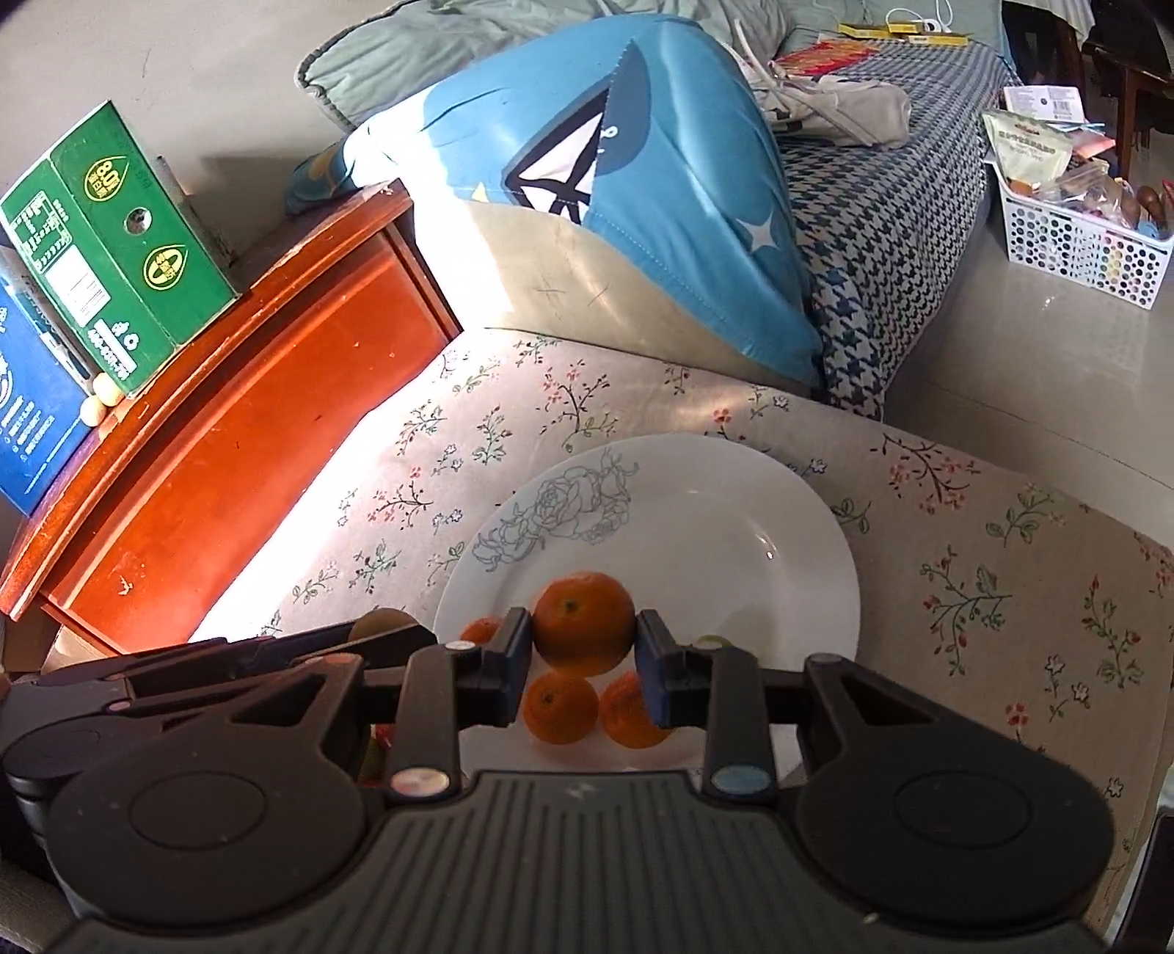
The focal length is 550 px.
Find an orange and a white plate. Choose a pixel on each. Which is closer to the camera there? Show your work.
Orange: at (585, 617), depth ≈ 13.9 cm
White plate: at (715, 538), depth ≈ 25.3 cm
Depths: 13.9 < 25.3
Answer: orange
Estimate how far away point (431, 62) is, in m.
0.505
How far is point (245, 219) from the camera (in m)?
0.588
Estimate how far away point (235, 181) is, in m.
0.556
